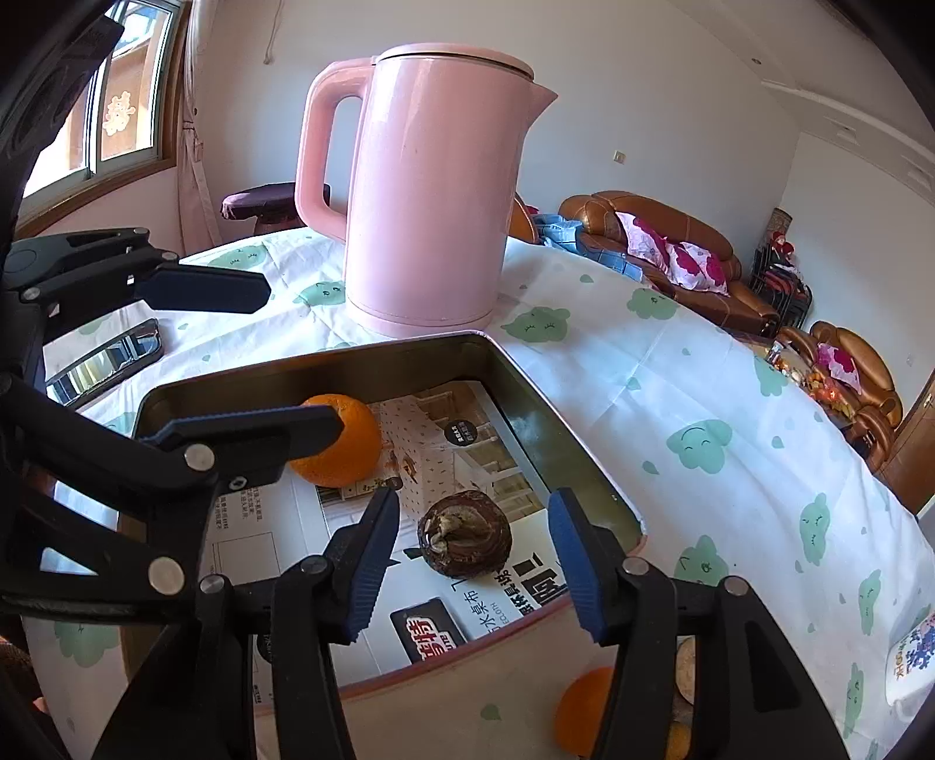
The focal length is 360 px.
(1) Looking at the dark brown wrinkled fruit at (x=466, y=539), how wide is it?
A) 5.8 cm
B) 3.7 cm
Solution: B) 3.7 cm
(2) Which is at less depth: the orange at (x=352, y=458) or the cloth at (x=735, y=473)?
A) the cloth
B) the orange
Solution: B) the orange
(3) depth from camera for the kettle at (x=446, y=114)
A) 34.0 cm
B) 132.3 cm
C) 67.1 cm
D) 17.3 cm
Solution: D) 17.3 cm
